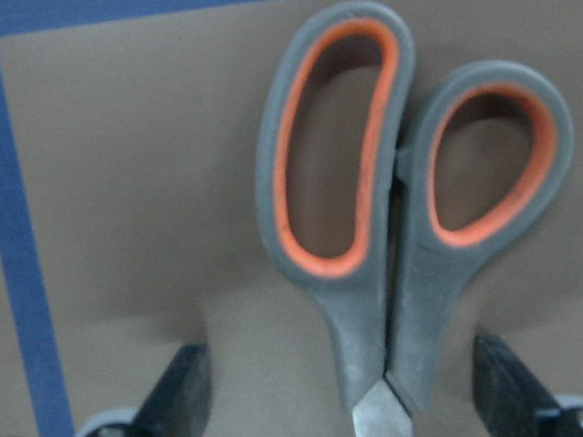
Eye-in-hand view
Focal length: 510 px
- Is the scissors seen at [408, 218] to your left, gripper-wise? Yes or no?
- no
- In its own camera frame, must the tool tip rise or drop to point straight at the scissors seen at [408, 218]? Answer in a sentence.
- To point right at the scissors seen at [408, 218], the image-frame shift for the gripper is up.
